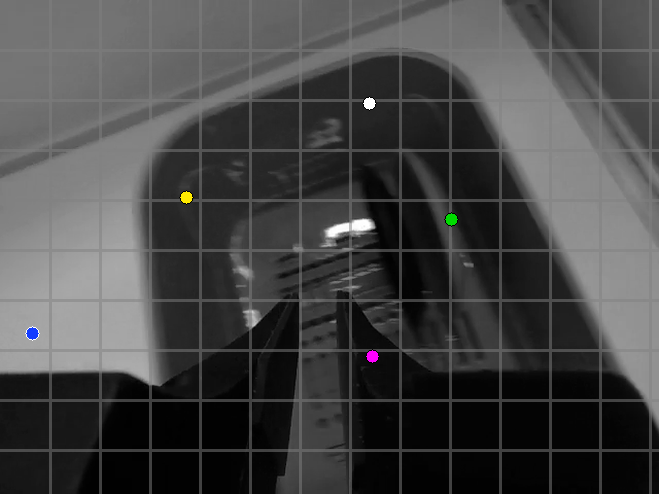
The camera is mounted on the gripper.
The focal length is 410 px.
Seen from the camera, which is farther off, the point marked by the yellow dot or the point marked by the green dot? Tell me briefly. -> The point marked by the yellow dot is the more distant one.
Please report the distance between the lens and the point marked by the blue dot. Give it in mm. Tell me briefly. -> 483 millimeters from the camera.
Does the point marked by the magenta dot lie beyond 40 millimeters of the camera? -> Yes.
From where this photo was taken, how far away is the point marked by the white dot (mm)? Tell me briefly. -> That's 367 millimeters.
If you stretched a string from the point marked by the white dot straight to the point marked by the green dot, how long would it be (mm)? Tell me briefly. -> They're about 156 millimeters apart.
